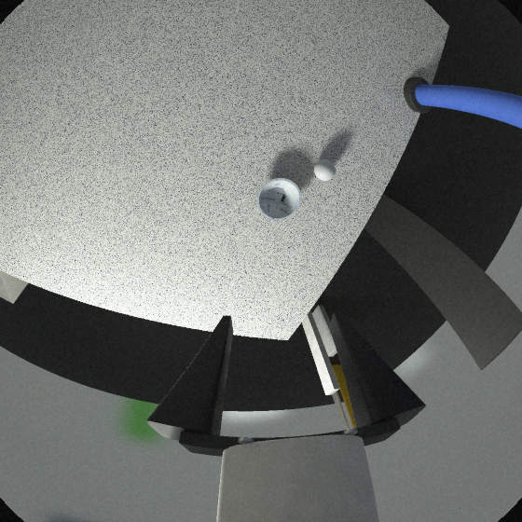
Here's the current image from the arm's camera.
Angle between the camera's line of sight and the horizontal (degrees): 54 degrees
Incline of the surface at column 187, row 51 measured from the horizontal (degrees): 0 degrees
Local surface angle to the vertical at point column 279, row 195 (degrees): 90 degrees
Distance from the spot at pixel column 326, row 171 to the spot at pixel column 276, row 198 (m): 0.116 meters
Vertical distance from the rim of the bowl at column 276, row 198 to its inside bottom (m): 0.025 meters
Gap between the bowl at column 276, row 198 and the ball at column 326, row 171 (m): 0.044 meters
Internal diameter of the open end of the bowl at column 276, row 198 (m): 0.079 meters
